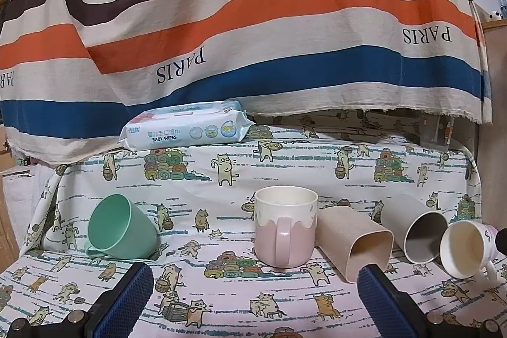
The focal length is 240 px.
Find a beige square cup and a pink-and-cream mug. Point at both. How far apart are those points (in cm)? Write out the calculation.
Beige square cup: at (352, 241), depth: about 25.3 cm
Pink-and-cream mug: at (286, 210), depth: about 27.7 cm
Gap across the image: about 8.0 cm
Depth gap = 27.7 - 25.3 = 2.4 cm
Total distance = sqrt(gap across the image^2 + depth gap^2) = sqrt(8.0^2 + 2.4^2) = 8.4 cm
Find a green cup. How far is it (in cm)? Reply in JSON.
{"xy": [108, 219], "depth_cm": 33.1}
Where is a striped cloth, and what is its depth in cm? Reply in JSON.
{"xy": [121, 23], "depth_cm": 30.3}
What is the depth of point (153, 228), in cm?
36.9
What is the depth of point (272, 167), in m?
0.37
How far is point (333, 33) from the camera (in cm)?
33.6
